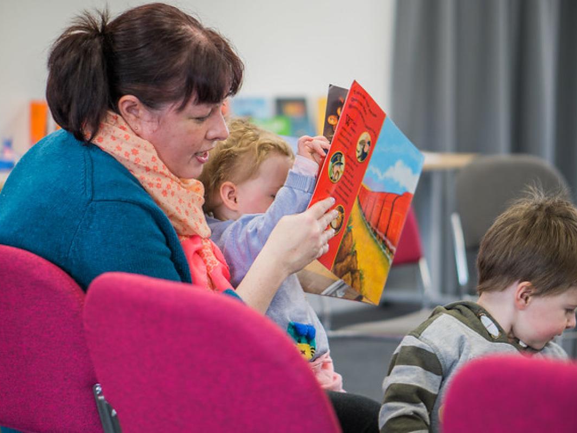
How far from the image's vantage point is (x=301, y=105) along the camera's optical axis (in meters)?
8.00

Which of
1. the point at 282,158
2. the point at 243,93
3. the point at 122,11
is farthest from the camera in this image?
the point at 243,93

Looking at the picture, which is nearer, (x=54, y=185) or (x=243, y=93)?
(x=54, y=185)

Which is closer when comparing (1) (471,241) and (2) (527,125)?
(1) (471,241)

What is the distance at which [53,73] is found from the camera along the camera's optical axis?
8.13 ft

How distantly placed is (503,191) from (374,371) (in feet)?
3.99

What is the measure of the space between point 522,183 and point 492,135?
3.17m

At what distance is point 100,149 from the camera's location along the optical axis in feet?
7.97

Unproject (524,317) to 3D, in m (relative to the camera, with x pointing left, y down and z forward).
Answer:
(-0.40, 0.17, 2.59)

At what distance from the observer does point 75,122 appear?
95.7 inches

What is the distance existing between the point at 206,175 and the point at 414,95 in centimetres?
556

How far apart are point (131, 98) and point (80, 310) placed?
0.51 m

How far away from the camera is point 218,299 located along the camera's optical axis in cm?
148

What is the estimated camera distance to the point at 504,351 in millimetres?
2458

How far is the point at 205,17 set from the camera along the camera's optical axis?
7.12 meters

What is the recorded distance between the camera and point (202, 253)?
2.71m

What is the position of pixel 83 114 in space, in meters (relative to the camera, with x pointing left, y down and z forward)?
(0.33, -0.16, 2.42)

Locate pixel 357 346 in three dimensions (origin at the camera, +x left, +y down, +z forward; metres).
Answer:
(-0.34, 0.64, 7.49)

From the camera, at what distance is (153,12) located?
2.47 m

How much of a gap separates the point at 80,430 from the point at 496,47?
22.5 ft

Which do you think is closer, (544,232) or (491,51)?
(544,232)

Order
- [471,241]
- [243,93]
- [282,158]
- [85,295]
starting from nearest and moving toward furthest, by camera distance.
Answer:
[85,295], [282,158], [471,241], [243,93]

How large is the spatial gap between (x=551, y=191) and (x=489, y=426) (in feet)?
14.2
